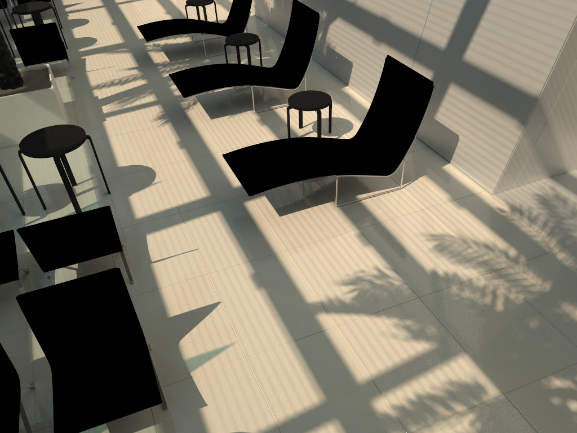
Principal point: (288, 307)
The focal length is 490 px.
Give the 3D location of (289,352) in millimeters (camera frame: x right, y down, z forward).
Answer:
(7, 363, 4039)

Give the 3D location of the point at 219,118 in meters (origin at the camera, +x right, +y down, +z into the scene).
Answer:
(-1.00, -2.76, 7.15)

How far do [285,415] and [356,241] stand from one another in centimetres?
215

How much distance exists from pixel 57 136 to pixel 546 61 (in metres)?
4.98

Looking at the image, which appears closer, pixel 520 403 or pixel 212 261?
pixel 520 403

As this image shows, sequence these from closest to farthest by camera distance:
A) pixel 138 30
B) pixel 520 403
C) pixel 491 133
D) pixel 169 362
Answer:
pixel 520 403 → pixel 169 362 → pixel 491 133 → pixel 138 30

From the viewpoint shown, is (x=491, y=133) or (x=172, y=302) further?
(x=491, y=133)

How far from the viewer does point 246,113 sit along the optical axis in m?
7.23

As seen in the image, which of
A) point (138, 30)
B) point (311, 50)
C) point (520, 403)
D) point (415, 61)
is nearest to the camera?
point (520, 403)

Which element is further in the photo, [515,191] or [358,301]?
[515,191]

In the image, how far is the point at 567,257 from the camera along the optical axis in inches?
185

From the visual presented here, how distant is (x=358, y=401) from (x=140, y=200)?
3598mm

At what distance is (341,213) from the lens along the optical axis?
211 inches

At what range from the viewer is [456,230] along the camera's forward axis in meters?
5.06

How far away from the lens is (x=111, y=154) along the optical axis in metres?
6.53

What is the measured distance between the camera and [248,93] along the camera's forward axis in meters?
7.72

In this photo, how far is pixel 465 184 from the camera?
222 inches

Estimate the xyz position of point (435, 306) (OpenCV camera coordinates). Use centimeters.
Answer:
(129, -1, 432)

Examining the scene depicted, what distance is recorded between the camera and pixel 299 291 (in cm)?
454

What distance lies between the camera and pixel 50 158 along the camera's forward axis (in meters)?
6.52

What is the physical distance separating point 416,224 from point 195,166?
287 centimetres

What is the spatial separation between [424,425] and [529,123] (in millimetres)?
3413

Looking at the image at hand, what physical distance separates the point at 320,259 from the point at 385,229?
82cm
